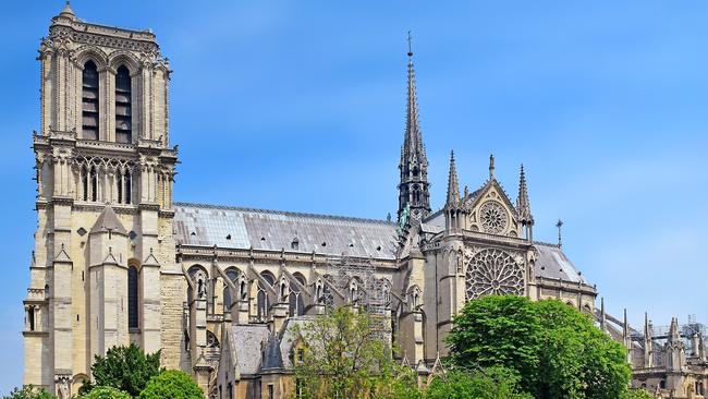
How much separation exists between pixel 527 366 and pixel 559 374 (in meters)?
2.03

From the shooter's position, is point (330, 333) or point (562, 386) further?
point (562, 386)

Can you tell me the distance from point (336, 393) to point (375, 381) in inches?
85.9

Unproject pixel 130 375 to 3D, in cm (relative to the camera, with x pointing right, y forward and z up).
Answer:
(-1437, 7781, -1129)

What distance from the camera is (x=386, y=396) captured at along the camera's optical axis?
60500 millimetres

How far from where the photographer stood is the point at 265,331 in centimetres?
7475

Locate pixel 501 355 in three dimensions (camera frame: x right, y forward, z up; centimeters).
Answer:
(936, 7688, -991)

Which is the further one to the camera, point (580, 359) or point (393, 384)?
point (580, 359)

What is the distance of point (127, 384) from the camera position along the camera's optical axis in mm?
77812

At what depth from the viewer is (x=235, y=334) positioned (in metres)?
73.2

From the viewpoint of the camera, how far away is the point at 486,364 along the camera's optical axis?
255 feet

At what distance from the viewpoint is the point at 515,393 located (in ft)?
240

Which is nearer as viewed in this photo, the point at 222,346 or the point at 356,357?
the point at 356,357

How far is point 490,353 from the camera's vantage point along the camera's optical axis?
78250 mm

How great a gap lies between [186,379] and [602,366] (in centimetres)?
2700

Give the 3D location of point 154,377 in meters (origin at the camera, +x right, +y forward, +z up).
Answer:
(-12.53, 76.00, -11.17)

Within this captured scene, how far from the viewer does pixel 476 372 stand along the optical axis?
237 ft

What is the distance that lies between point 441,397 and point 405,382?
2327 millimetres

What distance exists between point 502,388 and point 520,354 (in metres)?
8.62

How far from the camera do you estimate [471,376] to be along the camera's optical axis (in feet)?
235

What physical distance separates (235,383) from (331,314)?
10.0 metres
